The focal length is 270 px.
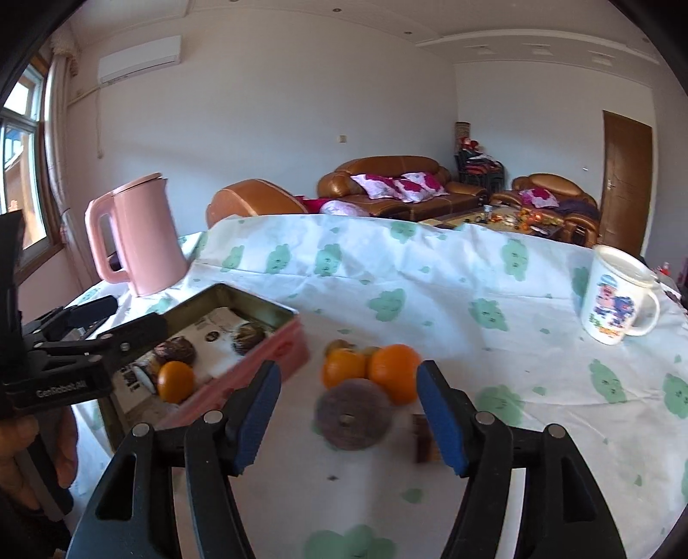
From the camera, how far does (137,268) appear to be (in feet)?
1.229

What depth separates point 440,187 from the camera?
2945 millimetres

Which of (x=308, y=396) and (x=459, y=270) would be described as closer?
(x=308, y=396)

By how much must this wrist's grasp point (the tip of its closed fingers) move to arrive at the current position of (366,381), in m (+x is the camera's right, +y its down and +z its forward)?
(0.012, 0.020, 0.039)

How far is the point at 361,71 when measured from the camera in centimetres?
237.0

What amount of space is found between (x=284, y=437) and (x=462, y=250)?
1.058 feet

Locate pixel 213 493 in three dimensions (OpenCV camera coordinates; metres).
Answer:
(-0.031, 0.045, 0.042)

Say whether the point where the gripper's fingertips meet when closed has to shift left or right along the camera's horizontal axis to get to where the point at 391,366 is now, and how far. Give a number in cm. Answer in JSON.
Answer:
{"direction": "right", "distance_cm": 3.0}

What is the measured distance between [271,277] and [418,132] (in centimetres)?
386.4

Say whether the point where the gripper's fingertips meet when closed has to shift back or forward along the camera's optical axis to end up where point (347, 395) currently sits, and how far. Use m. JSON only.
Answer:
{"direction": "forward", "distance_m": 0.026}

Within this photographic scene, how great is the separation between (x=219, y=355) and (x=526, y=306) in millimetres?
373

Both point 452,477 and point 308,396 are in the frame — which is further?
point 308,396

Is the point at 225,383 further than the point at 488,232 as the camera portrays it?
No

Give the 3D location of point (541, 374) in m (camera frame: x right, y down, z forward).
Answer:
(0.182, 0.074, 0.191)

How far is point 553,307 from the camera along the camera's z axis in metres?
0.276

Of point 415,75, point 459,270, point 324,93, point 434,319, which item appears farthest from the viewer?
point 415,75

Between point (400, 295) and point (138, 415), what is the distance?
0.331 meters

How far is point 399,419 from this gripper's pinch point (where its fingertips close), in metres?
0.086

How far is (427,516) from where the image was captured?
4.44 inches

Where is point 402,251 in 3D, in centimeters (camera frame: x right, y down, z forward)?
(8.1, -6.6, 37.8)

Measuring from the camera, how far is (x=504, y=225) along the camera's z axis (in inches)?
63.44

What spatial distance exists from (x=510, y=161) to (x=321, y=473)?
4.654 meters

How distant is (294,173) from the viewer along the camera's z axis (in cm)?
250.7

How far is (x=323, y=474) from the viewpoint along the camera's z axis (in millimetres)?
147

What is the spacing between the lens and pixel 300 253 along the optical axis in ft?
1.417

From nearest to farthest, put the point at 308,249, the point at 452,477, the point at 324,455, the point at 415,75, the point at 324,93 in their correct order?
the point at 452,477
the point at 324,455
the point at 308,249
the point at 324,93
the point at 415,75

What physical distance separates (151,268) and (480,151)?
15.629ft
